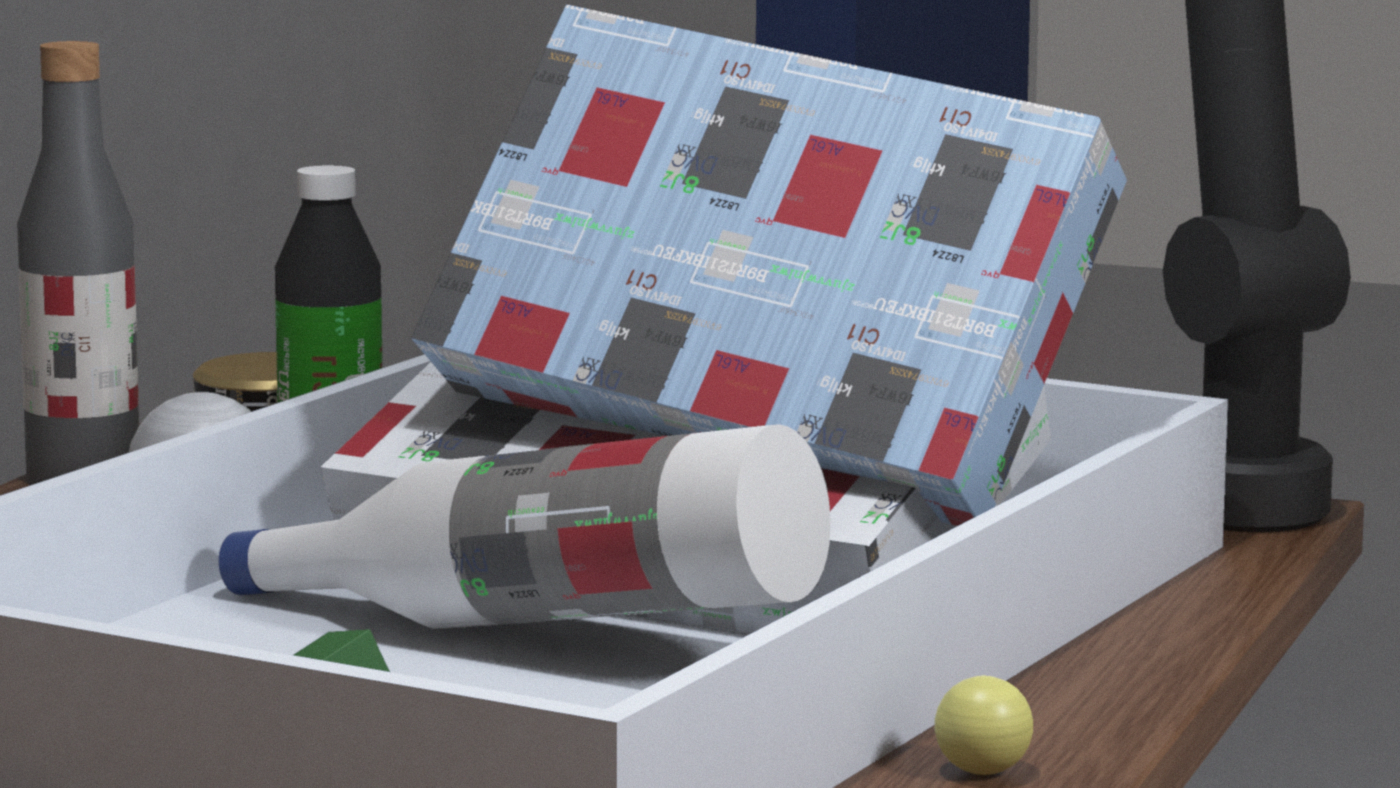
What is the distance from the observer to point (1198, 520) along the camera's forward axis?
184.9 centimetres

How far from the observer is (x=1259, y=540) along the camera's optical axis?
1895mm

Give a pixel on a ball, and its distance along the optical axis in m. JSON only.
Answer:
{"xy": [983, 725], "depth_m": 1.512}

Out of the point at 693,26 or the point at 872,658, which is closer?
the point at 872,658

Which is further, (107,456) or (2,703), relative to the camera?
(107,456)

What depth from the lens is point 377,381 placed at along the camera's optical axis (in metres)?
1.905

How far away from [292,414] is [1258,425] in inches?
19.10

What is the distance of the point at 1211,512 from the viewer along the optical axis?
73.36 inches

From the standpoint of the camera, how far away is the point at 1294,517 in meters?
1.909

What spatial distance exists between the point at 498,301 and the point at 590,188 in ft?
0.229

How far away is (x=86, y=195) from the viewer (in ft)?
6.410

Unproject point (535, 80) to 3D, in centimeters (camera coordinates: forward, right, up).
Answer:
(183.3, -8.0, 15.2)

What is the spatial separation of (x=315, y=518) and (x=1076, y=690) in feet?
1.389

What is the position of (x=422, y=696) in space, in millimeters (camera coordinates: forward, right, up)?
(1392, -102, -111)

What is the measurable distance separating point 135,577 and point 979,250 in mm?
415

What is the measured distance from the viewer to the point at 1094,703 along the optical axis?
1628mm

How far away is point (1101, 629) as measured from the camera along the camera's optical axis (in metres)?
1.739

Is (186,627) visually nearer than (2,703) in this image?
No
